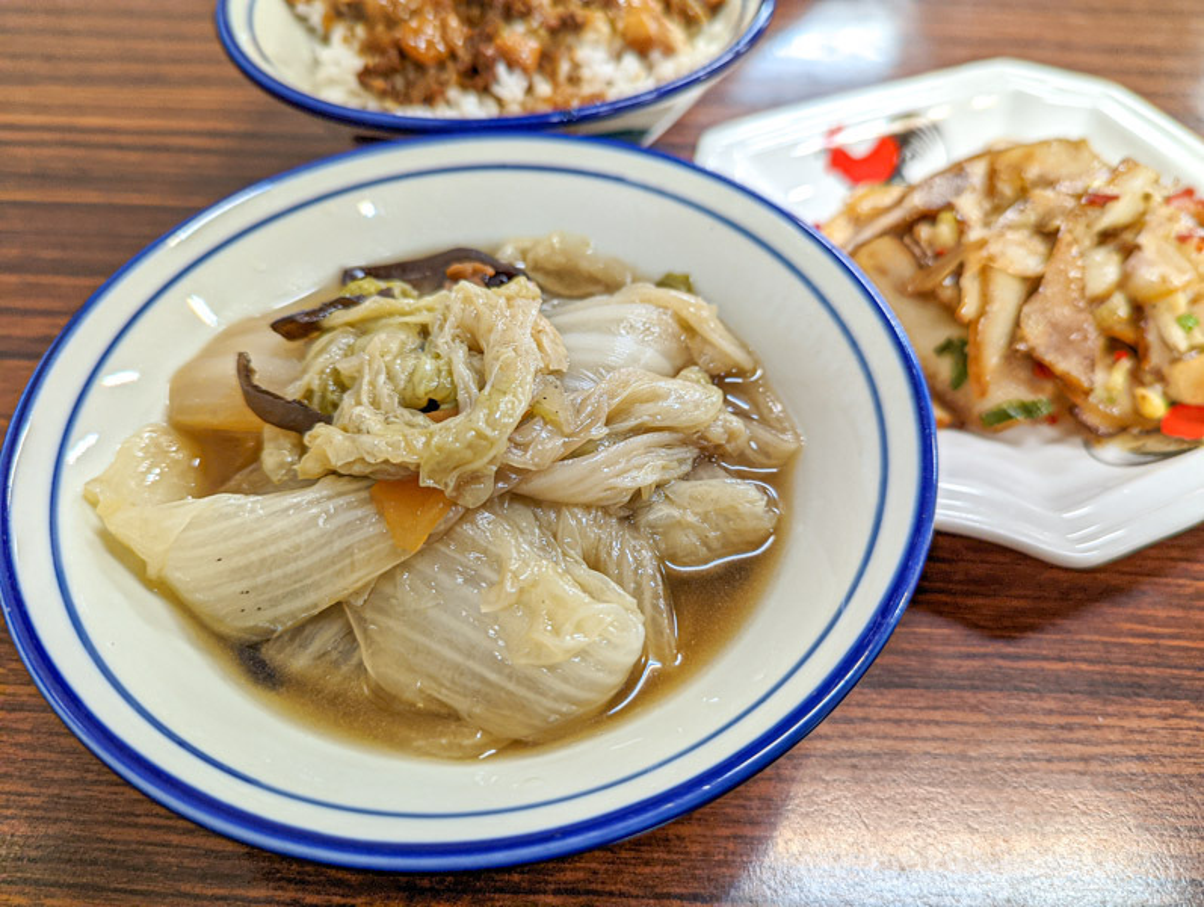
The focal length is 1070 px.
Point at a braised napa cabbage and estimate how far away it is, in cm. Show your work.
Pixel: (455, 489)
Edges: (117, 537), (793, 434)
Apparent size = √((793 - 117)² + (537 - 434)²) = 684 px
Physical size ≈ 13.0 cm
Depth = focal length · physical size / apparent size = 1070 · 13.0 / 684 = 20.3 cm
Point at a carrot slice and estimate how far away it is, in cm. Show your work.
Pixel: (410, 510)
Edges: (376, 482), (431, 529)
Apparent size = √((431 - 376)² + (529 - 482)²) = 72 px
Physical size ≈ 1.3 cm
Depth = focal length · physical size / apparent size = 1070 · 1.3 / 72 = 19.3 cm
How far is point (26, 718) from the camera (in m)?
0.21
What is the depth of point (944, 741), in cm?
21.4
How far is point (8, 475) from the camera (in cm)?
19.0
